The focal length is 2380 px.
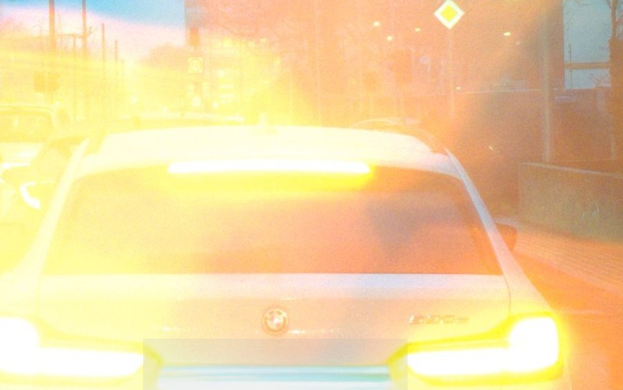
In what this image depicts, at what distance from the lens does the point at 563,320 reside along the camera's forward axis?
21.5ft

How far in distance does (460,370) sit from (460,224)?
391mm

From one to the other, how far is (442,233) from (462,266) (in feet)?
0.34

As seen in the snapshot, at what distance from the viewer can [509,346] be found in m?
6.41

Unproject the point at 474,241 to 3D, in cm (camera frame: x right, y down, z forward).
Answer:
(43, 12, 634)

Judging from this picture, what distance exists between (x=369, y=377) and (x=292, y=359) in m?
0.21

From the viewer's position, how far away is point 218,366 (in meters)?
6.36

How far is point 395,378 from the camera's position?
642 centimetres

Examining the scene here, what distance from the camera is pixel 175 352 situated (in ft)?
20.8

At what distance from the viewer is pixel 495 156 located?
6.40m

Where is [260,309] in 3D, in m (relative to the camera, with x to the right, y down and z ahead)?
(-0.14, 0.30, 6.34)

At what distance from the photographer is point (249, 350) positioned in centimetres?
636

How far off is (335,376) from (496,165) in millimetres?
709

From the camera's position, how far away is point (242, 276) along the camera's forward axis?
636 cm

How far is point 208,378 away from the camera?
6348 millimetres

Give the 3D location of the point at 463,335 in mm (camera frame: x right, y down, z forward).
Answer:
(406, 372, 6385)

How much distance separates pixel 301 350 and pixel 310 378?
78mm

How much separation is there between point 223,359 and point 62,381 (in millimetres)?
436
